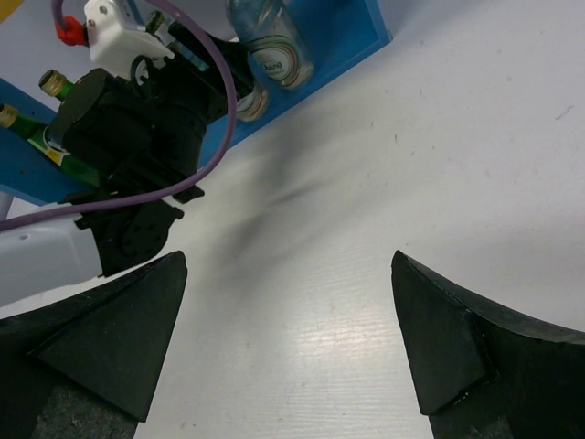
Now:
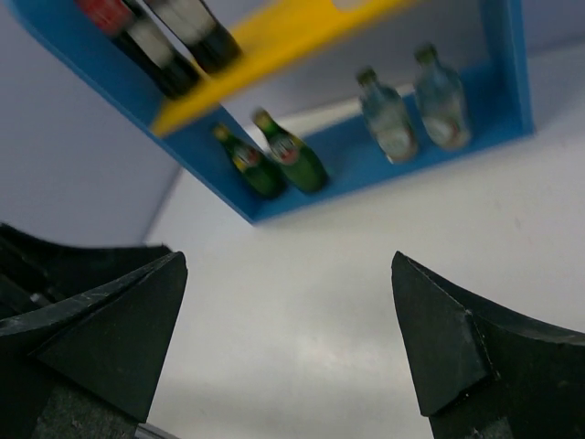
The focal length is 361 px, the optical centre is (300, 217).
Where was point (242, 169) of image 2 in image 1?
[63, 164]
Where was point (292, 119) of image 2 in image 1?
hidden
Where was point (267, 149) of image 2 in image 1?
hidden
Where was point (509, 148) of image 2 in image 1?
[369, 62]
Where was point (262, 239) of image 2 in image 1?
hidden
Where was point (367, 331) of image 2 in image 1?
[260, 319]
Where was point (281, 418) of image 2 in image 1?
out of view
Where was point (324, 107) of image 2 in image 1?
hidden
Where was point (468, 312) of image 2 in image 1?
on the gripper
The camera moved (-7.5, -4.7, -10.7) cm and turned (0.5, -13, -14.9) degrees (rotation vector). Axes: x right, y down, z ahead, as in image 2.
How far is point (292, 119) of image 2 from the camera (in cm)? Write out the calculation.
In image 1: hidden, so can't triangulate
Depth ≈ 85.5 cm
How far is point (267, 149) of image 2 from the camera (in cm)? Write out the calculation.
In image 1: hidden, so can't triangulate
Depth ≈ 84.1 cm
